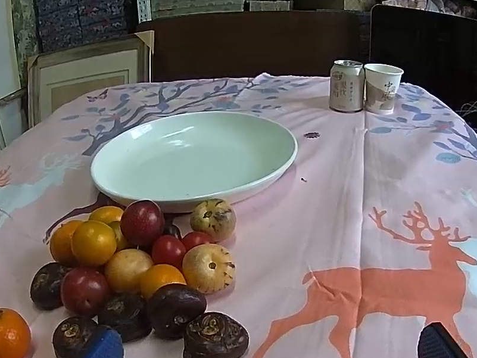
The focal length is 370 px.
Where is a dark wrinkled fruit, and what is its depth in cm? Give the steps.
Location: (215, 341)
Endpoints: (184, 340), (248, 340)
Span in pixels = 248 - 184 = 64 px
Physical span ~ 4.2 cm
Depth = focal length * physical span / span in pixels = 370 * 4.2 / 64 = 24.3 cm
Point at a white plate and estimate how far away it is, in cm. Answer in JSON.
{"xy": [179, 161], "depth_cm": 46.8}
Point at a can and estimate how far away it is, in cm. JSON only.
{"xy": [348, 72], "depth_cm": 60.4}
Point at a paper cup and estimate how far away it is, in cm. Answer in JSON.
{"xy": [381, 77], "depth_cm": 59.1}
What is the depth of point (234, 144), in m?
0.50
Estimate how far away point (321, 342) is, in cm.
24.0
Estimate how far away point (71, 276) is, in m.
0.25
